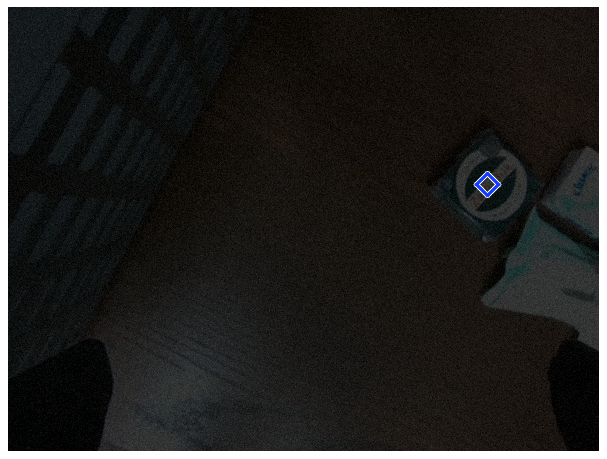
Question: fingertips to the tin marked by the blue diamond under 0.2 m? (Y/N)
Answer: N

